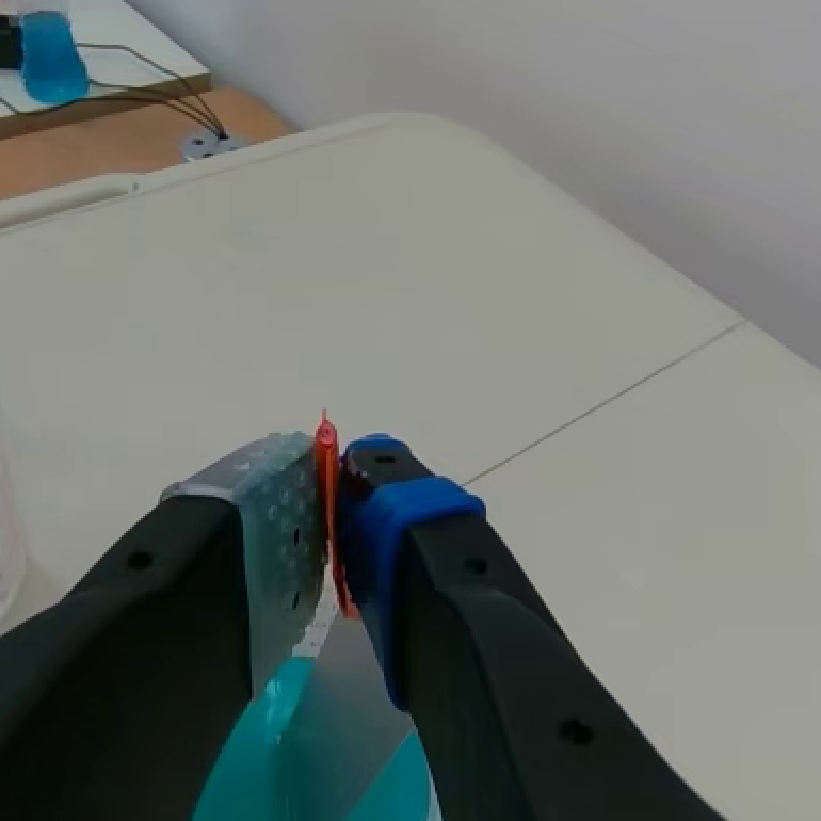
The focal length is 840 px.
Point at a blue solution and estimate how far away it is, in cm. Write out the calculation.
Location: (52, 69)
Opposite edges: (24, 57), (79, 57)
Size in pixels = 79 − 24 = 55 px
True size ≈ 5.7 cm
Distance from the camera = focal length × true size ÷ size in pixels = 840 × 5.7 ÷ 55 = 87.1 cm
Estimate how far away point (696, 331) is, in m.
0.442
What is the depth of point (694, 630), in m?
0.322
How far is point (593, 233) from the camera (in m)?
0.491
